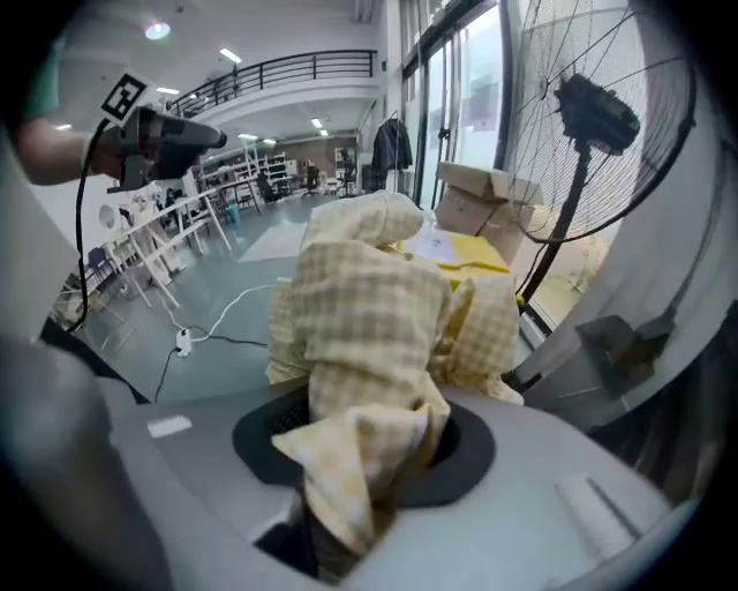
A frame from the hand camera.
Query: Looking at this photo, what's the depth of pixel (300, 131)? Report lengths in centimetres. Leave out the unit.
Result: 406.0
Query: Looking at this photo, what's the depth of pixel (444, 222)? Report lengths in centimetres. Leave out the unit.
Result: 98.1
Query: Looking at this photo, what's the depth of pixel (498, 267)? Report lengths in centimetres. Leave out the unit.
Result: 43.5
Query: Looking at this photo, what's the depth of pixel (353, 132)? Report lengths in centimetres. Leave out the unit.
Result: 421.4
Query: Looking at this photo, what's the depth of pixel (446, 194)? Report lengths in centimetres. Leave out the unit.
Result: 100.7
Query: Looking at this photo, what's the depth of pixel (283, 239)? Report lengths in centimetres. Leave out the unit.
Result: 196.1
